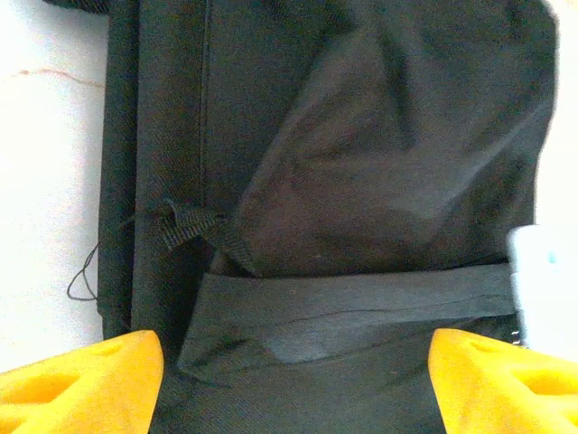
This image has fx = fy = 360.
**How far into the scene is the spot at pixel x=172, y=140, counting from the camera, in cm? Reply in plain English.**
The estimated depth of the spot at pixel x=172, y=140 from the camera is 13 centimeters.

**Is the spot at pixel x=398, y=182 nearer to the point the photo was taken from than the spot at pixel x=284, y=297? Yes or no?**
no

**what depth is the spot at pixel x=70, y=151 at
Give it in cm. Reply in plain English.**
The estimated depth of the spot at pixel x=70, y=151 from the camera is 15 centimeters.

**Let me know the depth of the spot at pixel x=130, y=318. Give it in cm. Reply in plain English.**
The range from the camera to the spot at pixel x=130, y=318 is 14 centimeters.

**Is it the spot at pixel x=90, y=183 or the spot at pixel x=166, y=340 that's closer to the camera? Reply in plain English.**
Between the spot at pixel x=90, y=183 and the spot at pixel x=166, y=340, the one that comes first in depth is the spot at pixel x=166, y=340.

